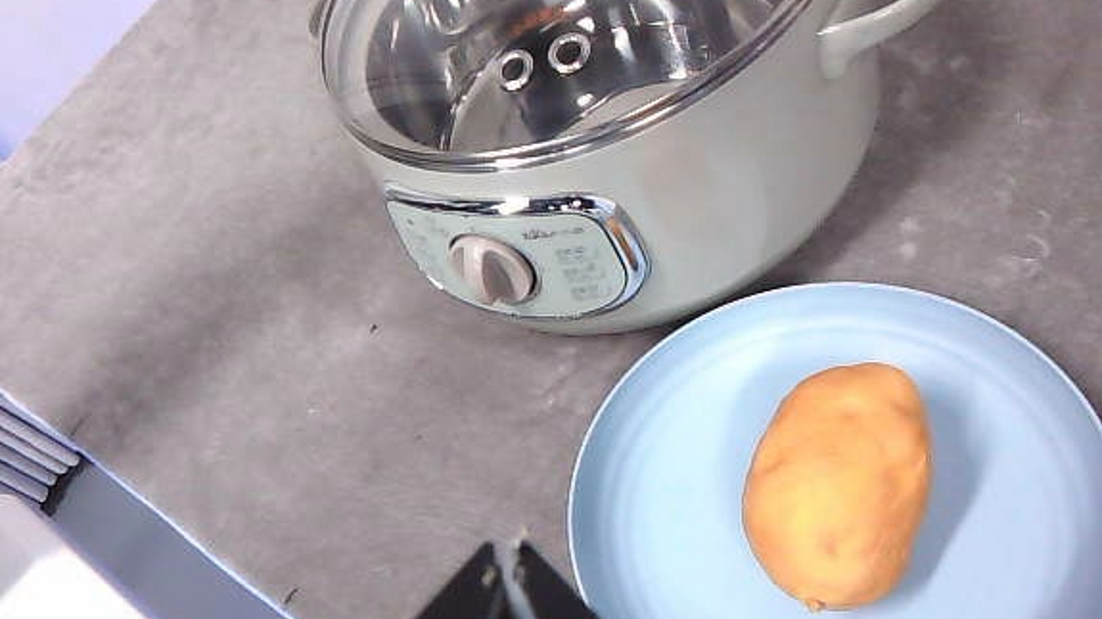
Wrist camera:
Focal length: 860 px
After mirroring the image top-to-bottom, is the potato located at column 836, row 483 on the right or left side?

Right

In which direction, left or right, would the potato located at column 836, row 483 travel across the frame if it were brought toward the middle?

Left

